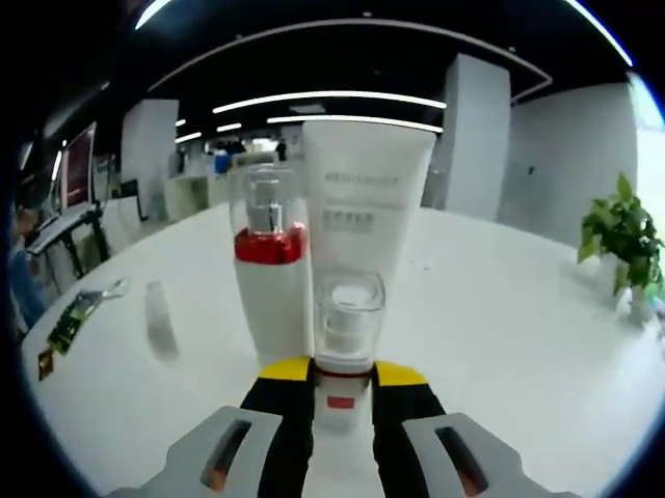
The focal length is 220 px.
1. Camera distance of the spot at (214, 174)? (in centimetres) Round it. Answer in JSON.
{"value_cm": 228}
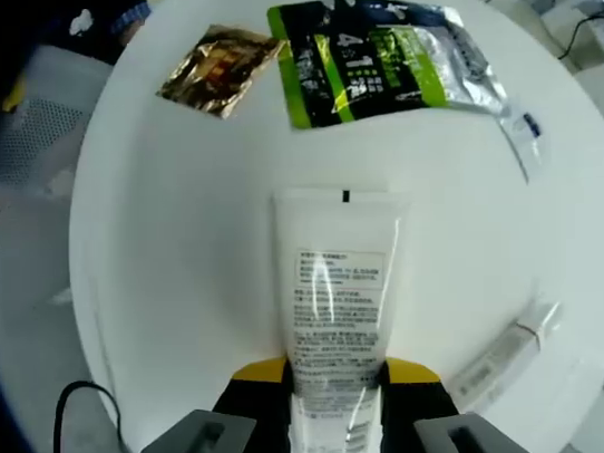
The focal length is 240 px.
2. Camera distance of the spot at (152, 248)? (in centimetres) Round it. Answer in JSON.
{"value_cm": 12}
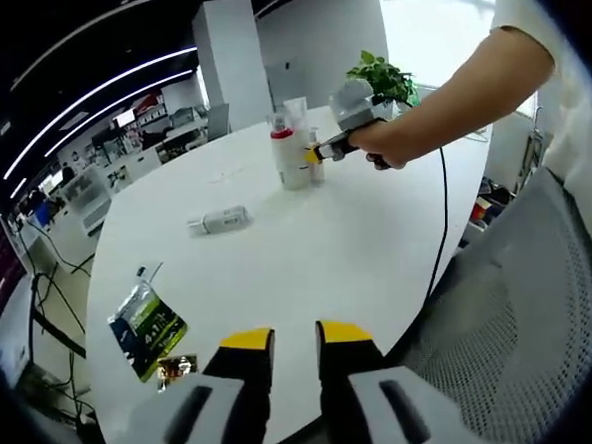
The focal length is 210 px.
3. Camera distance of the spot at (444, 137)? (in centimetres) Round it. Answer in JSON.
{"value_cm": 20}
